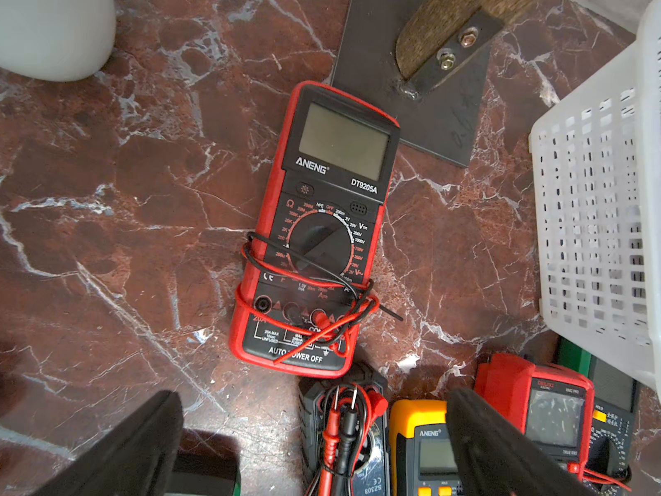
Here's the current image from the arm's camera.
Question: Estimate the distance from the camera to the basket wall at 587,172.
Answer: ~23.3 cm.

Question: What depth would a depth sensor at the camera report for the spot at pixel 125,162?
Answer: ~18.1 cm.

Question: How much distance separates the camera from the red multimeter at 321,232?
Answer: ~18.9 cm.

Question: Give the 3D distance separating the basket wall at 587,172 and the red multimeter at 321,232.
Answer: ~21.8 cm.

